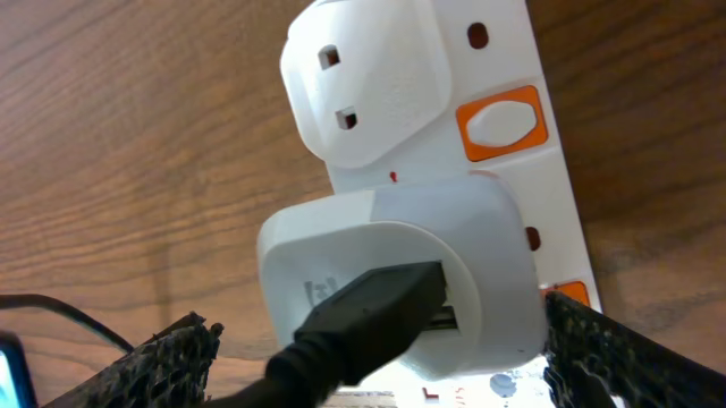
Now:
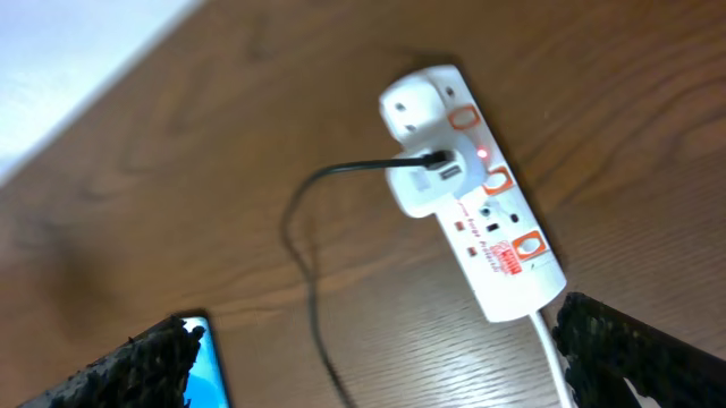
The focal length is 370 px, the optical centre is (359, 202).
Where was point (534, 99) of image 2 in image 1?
[719, 99]
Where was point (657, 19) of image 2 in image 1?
out of view
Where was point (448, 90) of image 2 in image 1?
[476, 32]
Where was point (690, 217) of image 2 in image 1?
out of view
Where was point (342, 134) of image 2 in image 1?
[221, 94]
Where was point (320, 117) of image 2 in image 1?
[183, 47]
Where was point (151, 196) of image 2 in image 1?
out of view
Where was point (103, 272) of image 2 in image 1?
out of view
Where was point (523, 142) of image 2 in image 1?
[642, 211]
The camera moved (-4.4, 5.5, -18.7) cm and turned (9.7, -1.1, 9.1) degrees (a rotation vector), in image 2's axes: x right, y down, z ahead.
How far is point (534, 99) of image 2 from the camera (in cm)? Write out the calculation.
Match in image 1: (719, 99)
Lens distortion: small
Corrected for the turn = (719, 99) rotated by (-9.7, 1.1, -9.1) degrees = (701, 109)
Parallax in x = 701 - 534 = 167 px
Pixels from centre = 701 - 359 = 342 px
Depth = (focal length * move right - pixels from centre * move ahead) / parallax = (370 * (-4.4) - 342 * (-18.7)) / 167 = (-1628 - (-6395.4)) / 167 = 4767.4 / 167 = 28.5 cm
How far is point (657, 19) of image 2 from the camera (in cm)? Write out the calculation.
Match in image 1: out of view, so can't triangulate
Depth by eye ~ 25.4 cm
